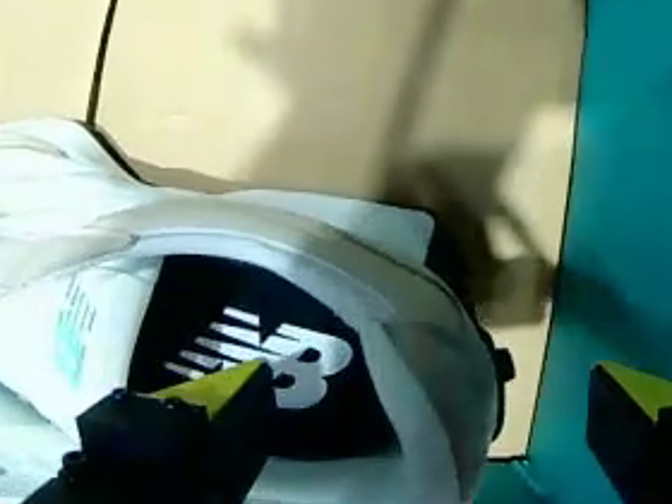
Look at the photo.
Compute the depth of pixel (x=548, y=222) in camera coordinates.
Looks like 198 millimetres.

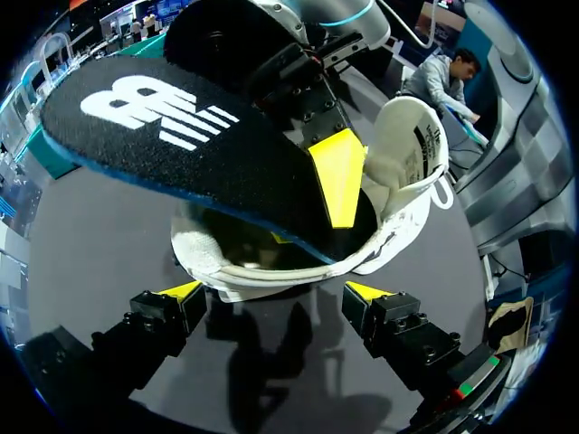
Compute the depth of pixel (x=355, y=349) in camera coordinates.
Looks like 161 millimetres.

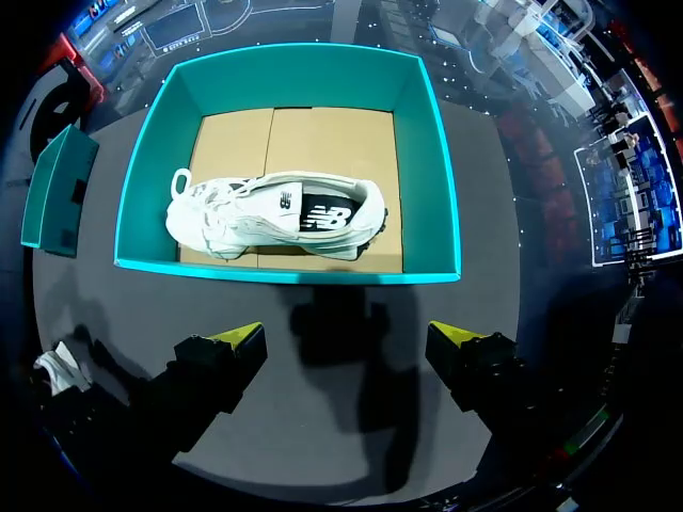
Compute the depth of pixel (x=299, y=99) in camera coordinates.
Looks like 315 millimetres.

